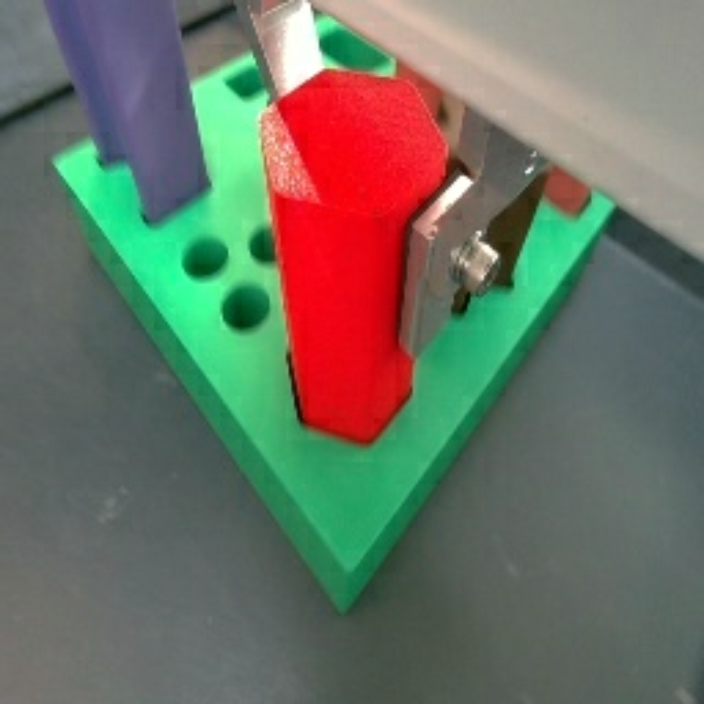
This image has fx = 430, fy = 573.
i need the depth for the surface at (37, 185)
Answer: Looks like 29.8 cm.
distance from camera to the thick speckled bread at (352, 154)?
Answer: I'd need a view that shows the thick speckled bread, and this one doesn't.
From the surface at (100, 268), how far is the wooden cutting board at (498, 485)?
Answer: The camera can't see the wooden cutting board from here.
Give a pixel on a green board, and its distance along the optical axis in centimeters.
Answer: (358, 537), 15.0 cm
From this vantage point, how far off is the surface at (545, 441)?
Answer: About 22.6 cm.
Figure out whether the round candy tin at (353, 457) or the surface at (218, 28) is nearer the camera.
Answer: This image doesn't seem to have a round candy tin in it.
